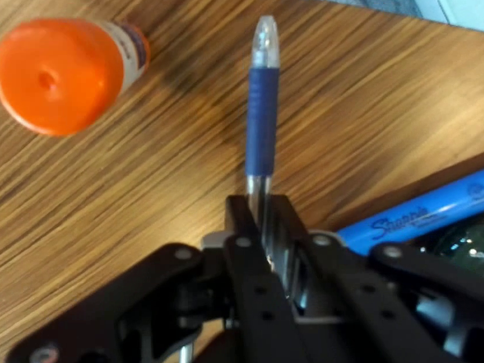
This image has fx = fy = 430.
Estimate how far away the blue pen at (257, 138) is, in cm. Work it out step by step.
Physical size ≈ 1.1 cm
Edge pixels: (246, 138), (275, 138)
Size in the image = 275 - 246 = 29 px
Depth = focal length · physical size / size in the image = 430 · 1.1 / 29 = 16.3 cm
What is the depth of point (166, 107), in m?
0.201
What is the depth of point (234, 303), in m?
0.096
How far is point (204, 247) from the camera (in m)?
0.136
